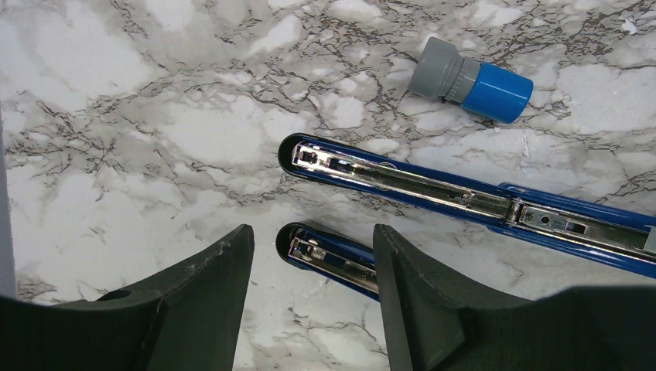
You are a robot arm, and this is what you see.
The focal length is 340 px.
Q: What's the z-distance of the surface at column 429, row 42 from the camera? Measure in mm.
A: ~187 millimeters
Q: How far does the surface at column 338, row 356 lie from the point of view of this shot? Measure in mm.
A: ~239 millimeters
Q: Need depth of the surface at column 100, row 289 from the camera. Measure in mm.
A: ~271 millimeters
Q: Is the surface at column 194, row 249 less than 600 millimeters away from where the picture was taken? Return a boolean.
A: true
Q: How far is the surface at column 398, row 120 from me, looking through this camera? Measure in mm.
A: ~221 millimeters
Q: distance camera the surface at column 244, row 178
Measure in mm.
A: ~242 millimeters
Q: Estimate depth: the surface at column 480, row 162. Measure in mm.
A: ~214 millimeters
